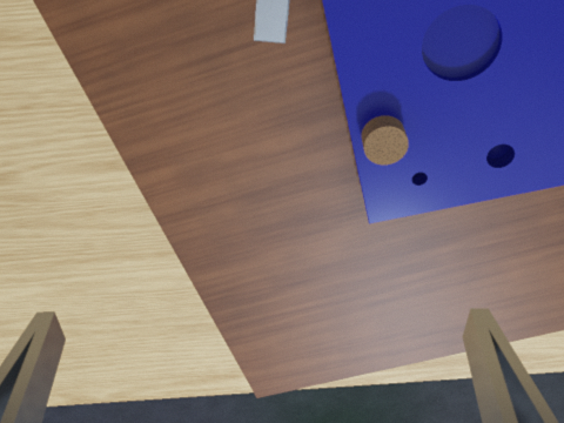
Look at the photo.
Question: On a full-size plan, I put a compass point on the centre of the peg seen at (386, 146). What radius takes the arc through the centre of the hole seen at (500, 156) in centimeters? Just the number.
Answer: 7.3

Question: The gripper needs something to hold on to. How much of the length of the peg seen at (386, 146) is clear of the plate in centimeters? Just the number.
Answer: 1.3

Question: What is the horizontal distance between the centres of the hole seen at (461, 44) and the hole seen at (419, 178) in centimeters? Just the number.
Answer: 8.6

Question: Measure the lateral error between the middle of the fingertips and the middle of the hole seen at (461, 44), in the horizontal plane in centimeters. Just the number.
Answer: 10.4

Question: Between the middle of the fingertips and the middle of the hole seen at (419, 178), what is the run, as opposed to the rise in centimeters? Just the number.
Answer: 14.1

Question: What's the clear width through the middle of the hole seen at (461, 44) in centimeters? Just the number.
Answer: 4.2

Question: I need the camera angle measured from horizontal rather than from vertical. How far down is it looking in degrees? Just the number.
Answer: 54

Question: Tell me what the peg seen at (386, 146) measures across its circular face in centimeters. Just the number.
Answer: 2.5

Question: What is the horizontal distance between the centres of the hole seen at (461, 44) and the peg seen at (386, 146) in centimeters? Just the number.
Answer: 6.6

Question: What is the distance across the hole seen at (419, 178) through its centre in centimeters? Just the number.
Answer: 1.0

